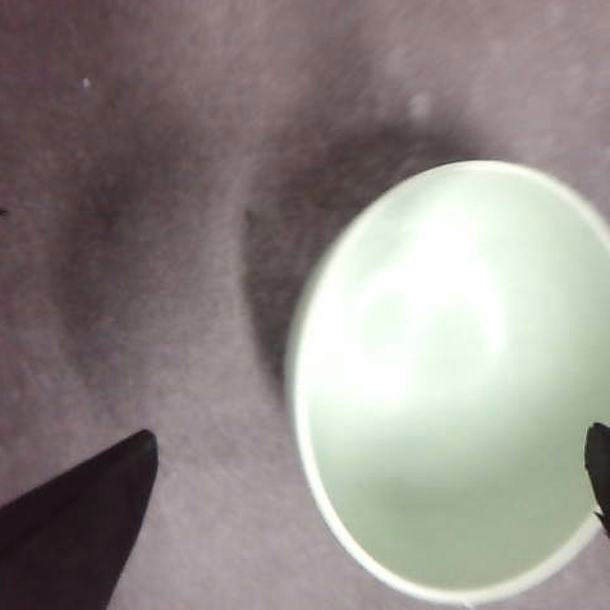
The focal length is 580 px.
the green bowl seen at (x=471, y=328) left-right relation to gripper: Right
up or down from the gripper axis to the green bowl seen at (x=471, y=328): Down
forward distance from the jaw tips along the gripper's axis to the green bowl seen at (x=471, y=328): 12.1 centimetres
